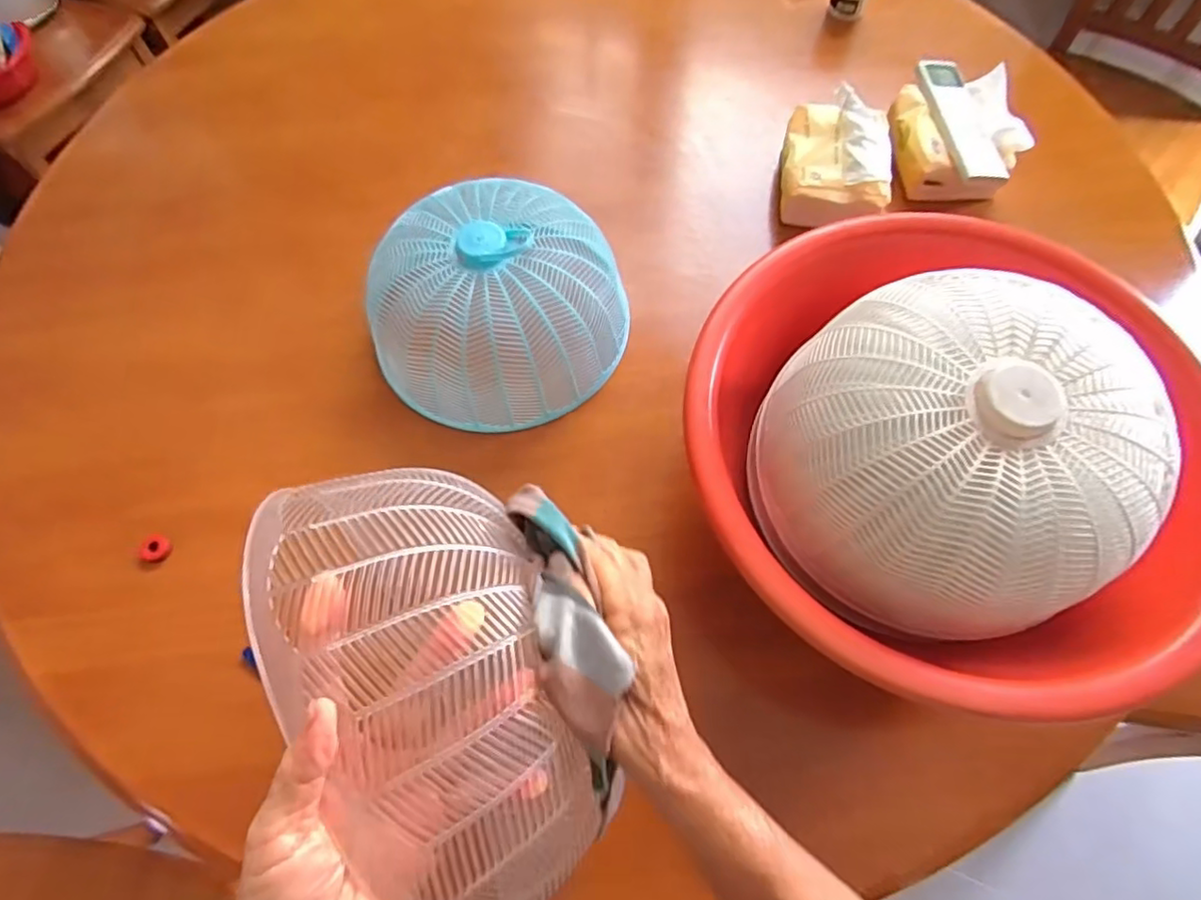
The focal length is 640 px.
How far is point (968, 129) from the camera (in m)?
0.65
